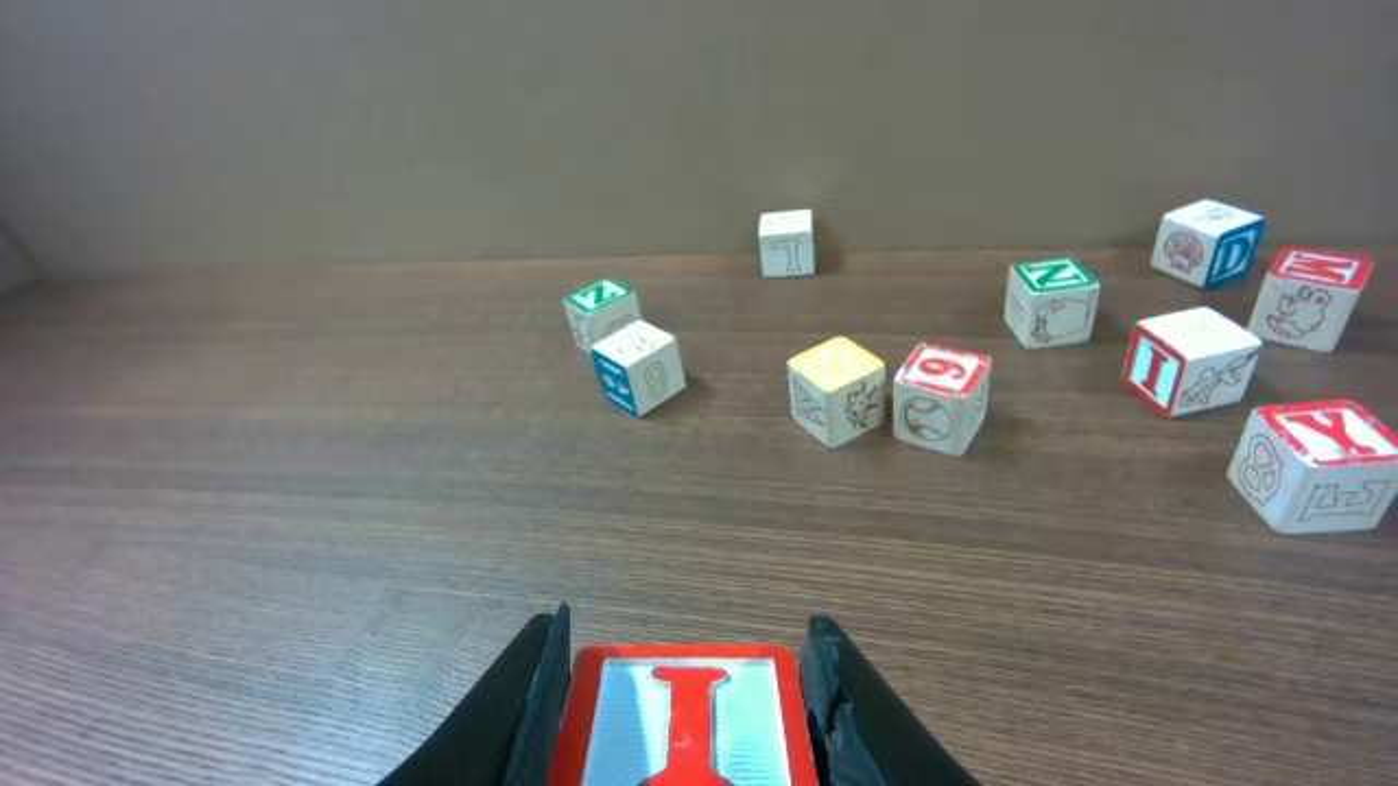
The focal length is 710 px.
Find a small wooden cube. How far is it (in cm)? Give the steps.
Pixel: (1313, 468)
Endpoints: (1309, 402), (1317, 530)
Size in the image = √((1317 − 1309)² + (530 − 402)²) = 128 px
Real size ≈ 4.2 cm
Distance from the camera = focal length × real size ÷ size in the image = 710 × 4.2 ÷ 128 = 23.3 cm
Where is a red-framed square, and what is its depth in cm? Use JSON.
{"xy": [584, 691], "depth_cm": 8.5}
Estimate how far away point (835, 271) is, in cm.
43.2
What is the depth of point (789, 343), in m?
0.373
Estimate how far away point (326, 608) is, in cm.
27.2
